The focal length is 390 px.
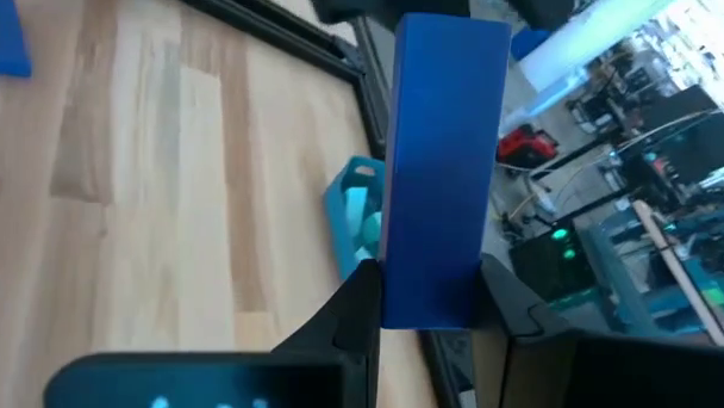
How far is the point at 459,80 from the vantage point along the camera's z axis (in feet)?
0.289

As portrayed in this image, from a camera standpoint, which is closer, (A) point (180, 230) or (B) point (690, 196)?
(A) point (180, 230)

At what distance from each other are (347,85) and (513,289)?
66.2 centimetres

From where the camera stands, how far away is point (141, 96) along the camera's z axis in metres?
0.388

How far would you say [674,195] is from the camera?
3.204m

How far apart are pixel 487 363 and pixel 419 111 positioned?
56mm

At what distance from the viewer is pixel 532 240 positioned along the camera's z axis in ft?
10.873

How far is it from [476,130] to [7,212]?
325 mm

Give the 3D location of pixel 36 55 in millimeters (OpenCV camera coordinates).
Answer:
(-284, -129, 337)

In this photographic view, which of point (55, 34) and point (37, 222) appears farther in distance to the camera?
point (55, 34)

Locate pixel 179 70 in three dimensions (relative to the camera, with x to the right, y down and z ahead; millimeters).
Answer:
(-208, -151, 440)

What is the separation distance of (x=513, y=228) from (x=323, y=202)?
3295 millimetres

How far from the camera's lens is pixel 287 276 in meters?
0.398

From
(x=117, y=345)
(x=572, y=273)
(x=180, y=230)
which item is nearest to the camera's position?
(x=117, y=345)

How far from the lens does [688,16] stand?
11.390 ft

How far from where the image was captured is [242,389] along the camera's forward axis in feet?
0.114

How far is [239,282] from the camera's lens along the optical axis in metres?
0.358
